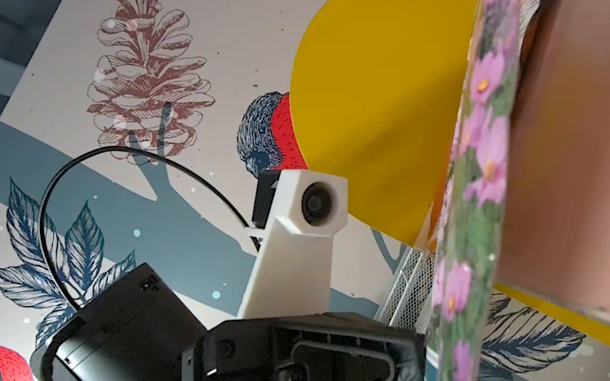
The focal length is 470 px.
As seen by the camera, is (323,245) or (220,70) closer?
(323,245)

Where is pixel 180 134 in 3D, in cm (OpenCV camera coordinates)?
(-15.9, -7.6, 74.4)

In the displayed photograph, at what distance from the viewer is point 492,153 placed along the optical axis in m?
0.081

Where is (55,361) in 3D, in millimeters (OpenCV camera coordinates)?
(-122, 83, 302)

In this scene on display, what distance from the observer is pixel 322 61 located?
357mm

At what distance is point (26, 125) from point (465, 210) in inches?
30.98

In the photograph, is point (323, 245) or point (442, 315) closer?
point (442, 315)

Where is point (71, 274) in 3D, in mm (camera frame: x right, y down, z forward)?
(-293, 102, 764)

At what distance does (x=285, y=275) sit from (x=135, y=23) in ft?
1.930

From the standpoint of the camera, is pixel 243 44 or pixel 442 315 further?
pixel 243 44

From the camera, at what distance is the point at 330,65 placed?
357 mm

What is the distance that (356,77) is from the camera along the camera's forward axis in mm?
354

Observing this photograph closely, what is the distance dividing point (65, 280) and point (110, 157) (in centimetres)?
16.3

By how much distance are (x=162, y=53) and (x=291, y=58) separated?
17.5cm

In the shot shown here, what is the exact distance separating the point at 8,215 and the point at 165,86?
254 millimetres

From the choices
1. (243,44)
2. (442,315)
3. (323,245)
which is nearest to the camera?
(442,315)

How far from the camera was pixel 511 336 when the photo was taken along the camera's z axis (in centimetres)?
67.2

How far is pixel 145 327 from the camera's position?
295 mm

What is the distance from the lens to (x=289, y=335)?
233 millimetres

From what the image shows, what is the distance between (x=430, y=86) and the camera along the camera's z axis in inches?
13.71

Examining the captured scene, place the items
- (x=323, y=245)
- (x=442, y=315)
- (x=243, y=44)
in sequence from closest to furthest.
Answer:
1. (x=442, y=315)
2. (x=323, y=245)
3. (x=243, y=44)

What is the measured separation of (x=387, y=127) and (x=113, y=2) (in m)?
0.547

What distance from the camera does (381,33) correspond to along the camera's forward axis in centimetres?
35.4
